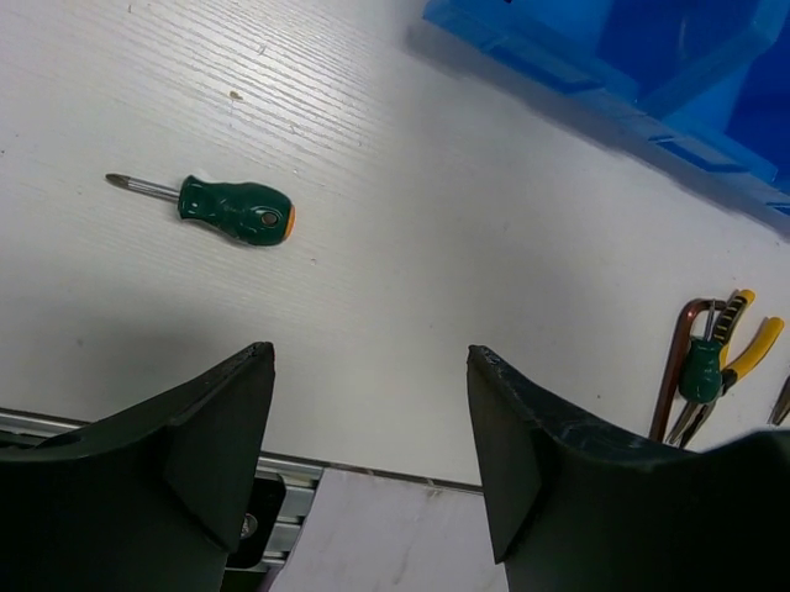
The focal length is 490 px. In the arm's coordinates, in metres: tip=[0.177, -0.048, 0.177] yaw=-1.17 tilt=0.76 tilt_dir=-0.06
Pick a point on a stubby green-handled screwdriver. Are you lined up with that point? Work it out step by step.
Stubby green-handled screwdriver: at (251, 212)
Spot straight below the gripper: (274, 272)
Error right in the image ~ -0.016 m
Error up in the image ~ 0.038 m
Image right, in the arm's axes = (cos(yaw), sin(yaw)) = (cos(-1.17), sin(-1.17)) = (0.390, -0.921)
Image up, in the arm's axes = (-sin(yaw), cos(yaw)) = (0.921, 0.390)
Move = error right * image right + error up * image up = -0.016 * (0.390, -0.921) + 0.038 * (0.921, 0.390) = (0.029, 0.030) m
Target = tip + move = (0.177, -0.048) + (0.029, 0.030) = (0.206, -0.018) m
Length of the move = sqrt(0.029**2 + 0.030**2) = 0.042 m
Lined up (within 0.02 m)? 0.042 >= 0.02, so no
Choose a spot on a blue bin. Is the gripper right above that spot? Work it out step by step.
Blue bin: at (686, 73)
Spot straight below the gripper: (274, 272)
Error right in the image ~ 0.226 m
Error up in the image ~ 0.116 m
Image right, in the arm's axes = (cos(yaw), sin(yaw)) = (cos(-1.17), sin(-1.17)) = (0.390, -0.921)
Image up, in the arm's axes = (-sin(yaw), cos(yaw)) = (0.921, 0.390)
Move = error right * image right + error up * image up = 0.226 * (0.390, -0.921) + 0.116 * (0.921, 0.390) = (0.195, -0.163) m
Target = tip + move = (0.177, -0.048) + (0.195, -0.163) = (0.372, -0.211) m
Length of the move = sqrt(0.195**2 + (-0.163)**2) = 0.254 m
Lined up (within 0.02 m)? 0.254 >= 0.02, so no
